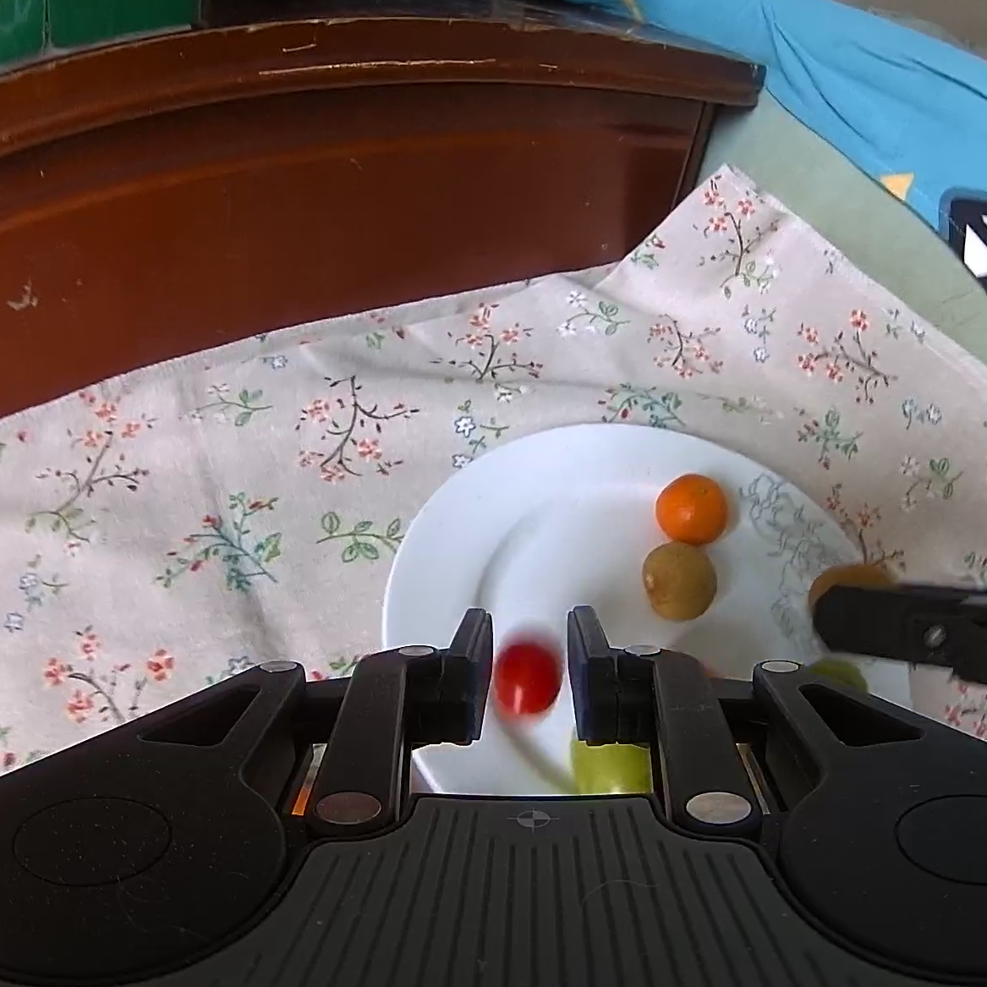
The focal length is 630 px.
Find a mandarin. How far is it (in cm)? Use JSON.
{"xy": [691, 509], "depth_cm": 23.9}
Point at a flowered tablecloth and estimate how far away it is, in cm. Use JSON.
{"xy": [194, 479], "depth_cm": 23.4}
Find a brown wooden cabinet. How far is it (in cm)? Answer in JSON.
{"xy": [279, 225], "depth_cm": 24.8}
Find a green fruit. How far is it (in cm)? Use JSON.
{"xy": [609, 763], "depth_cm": 16.2}
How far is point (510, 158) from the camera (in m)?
0.288
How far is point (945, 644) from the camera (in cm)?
12.1
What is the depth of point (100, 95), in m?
0.151
